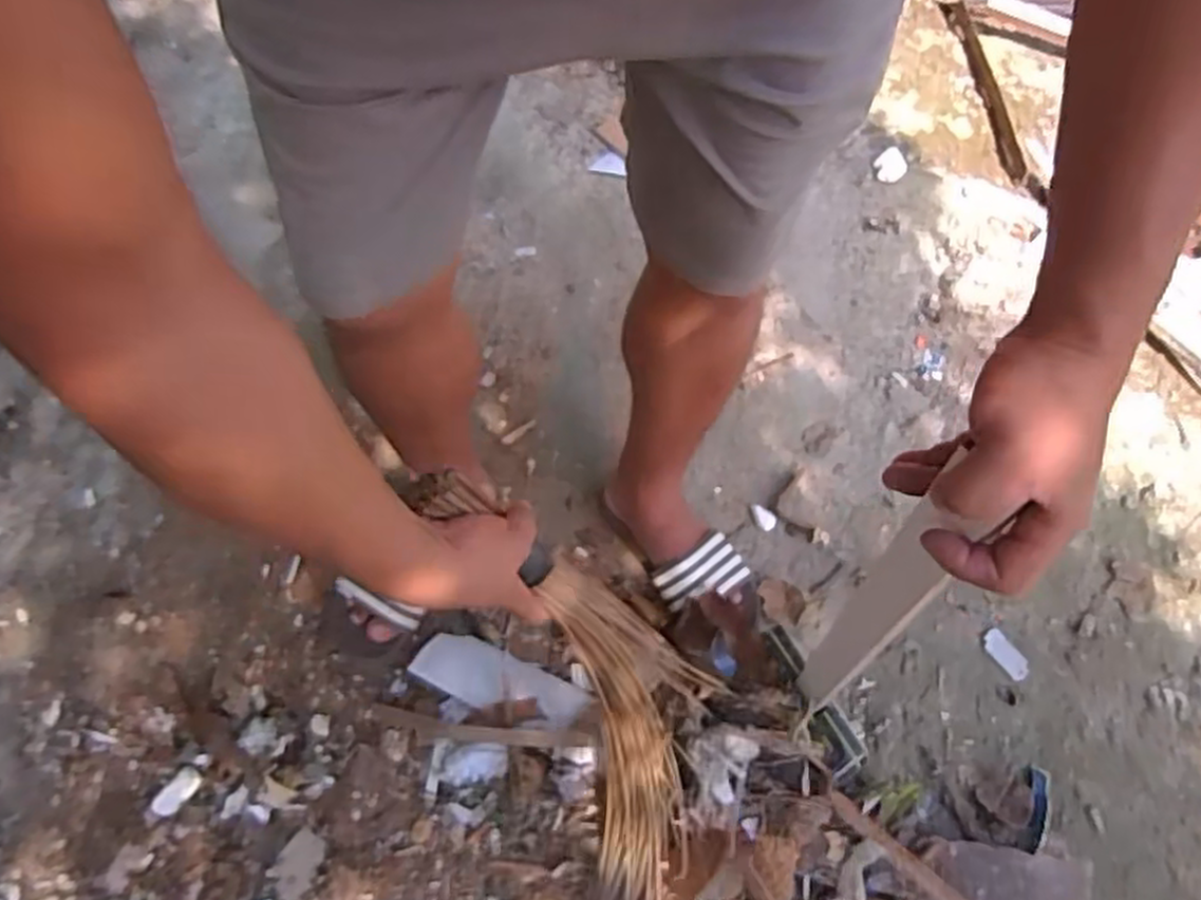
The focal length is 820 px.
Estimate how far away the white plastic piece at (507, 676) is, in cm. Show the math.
Edges: (419, 649), (577, 720)
Real size: about 19.3 cm
Apparent size = sqrt((577 - 419)^2 + (720 - 649)^2) = 173 px
Distance from the camera = focal length * real size / apparent size = 820 * 19.3 / 173 = 91.5 cm
